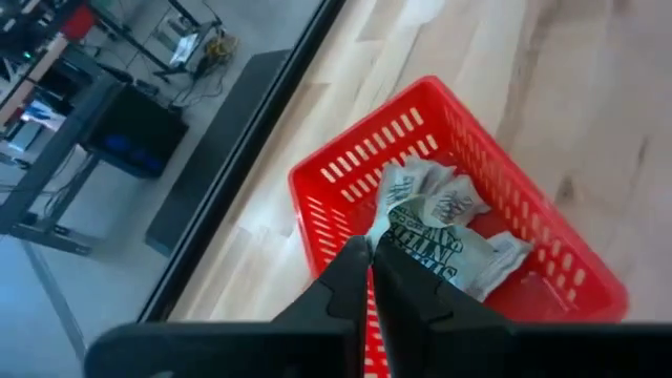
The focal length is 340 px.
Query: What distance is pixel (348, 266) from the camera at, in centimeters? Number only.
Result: 8.3
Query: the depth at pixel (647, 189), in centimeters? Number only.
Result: 16.7
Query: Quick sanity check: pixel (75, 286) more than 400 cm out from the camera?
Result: Nope.
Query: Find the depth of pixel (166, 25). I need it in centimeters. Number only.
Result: 309.5
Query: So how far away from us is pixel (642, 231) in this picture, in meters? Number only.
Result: 0.160
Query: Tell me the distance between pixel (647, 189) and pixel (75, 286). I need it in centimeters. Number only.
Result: 302.3
